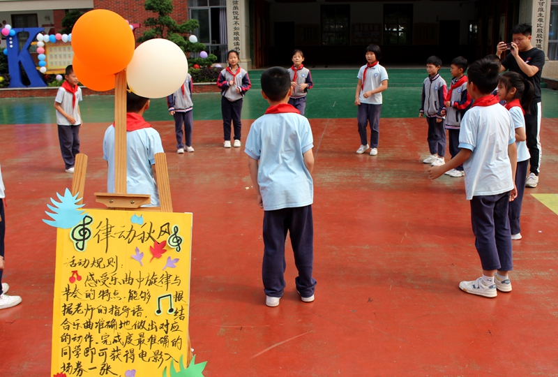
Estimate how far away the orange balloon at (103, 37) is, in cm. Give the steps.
Edge pixels: (103, 9), (103, 74)
Real size ≈ 30.2 cm
Apparent size = 74 - 9 = 65 px
Focal length ≈ 520 px
Distance from the camera = focal length · real size / apparent size = 520 · 30.2 / 65 = 241.6 cm
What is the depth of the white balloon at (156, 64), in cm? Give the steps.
Edge pixels: (125, 69), (187, 69)
Real size ≈ 30.8 cm
Apparent size = 187 - 125 = 62 px
Distance from the camera = focal length · real size / apparent size = 520 · 30.8 / 62 = 258.3 cm
